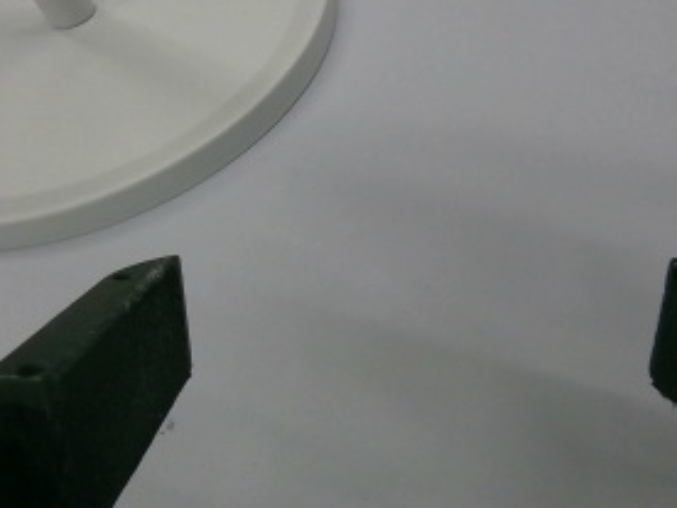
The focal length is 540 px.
- Length of the straight line joining the spot at pixel x=410, y=1 and the spot at pixel x=89, y=239, in mm?
- 142 mm
- Where in the image can you see a white stand?
- x=84, y=109
